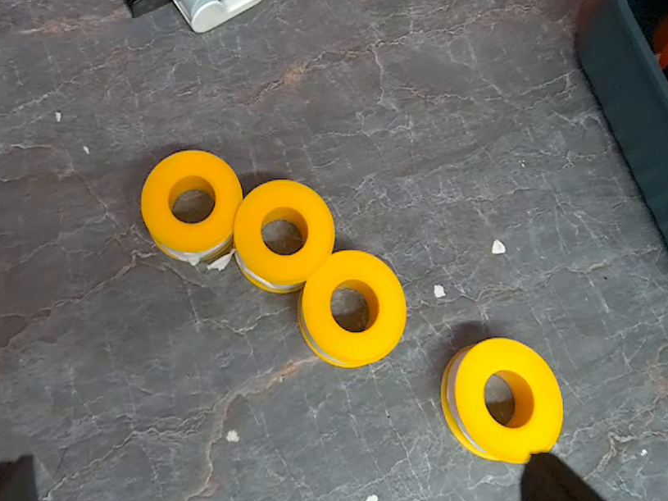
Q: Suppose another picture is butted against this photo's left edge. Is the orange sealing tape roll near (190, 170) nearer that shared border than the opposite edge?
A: yes
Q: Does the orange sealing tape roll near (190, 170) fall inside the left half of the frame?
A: yes
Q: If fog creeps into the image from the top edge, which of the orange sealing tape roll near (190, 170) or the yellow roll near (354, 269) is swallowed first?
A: the orange sealing tape roll
